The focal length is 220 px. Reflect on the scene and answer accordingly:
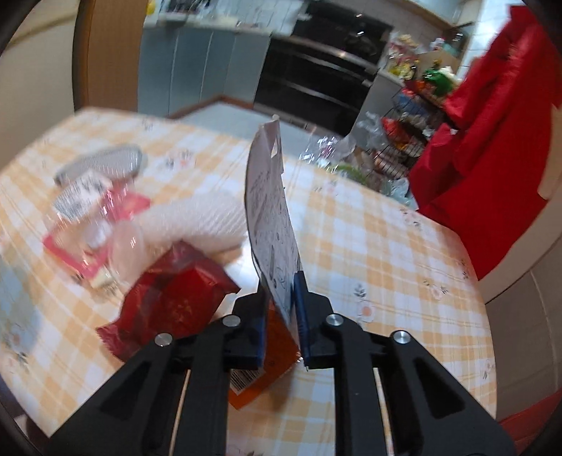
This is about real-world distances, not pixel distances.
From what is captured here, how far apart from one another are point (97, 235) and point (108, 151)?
0.622 ft

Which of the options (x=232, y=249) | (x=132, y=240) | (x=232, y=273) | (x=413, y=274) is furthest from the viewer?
(x=413, y=274)

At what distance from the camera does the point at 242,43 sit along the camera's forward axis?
1.364 metres

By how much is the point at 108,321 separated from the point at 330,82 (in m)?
1.885

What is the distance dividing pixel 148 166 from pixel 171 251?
8.55 inches

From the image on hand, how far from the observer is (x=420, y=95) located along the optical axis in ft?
2.750

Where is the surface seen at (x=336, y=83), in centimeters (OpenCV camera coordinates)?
(44.2, -115.0, 142.8)

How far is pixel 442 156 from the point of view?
0.514 meters

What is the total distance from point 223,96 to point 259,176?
2135 millimetres

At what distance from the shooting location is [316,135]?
1.806 metres

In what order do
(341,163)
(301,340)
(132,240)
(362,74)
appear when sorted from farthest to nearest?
(362,74) > (341,163) > (132,240) > (301,340)

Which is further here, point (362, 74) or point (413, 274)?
point (362, 74)

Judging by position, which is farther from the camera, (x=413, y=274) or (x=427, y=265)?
(x=427, y=265)

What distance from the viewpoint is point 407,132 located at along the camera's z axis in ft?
3.367

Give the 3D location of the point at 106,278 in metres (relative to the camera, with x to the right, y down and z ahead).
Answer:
(-0.188, 0.055, 0.176)

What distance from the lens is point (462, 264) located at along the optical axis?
0.372 metres

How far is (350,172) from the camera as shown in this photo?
114.3cm

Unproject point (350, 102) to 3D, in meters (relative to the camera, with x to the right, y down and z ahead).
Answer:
(0.560, -1.016, 1.505)

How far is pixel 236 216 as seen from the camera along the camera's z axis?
0.229 m

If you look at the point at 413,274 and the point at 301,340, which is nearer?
the point at 301,340

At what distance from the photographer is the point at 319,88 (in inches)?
59.49

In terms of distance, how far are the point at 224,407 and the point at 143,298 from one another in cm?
14.2

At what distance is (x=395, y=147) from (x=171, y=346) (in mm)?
1366
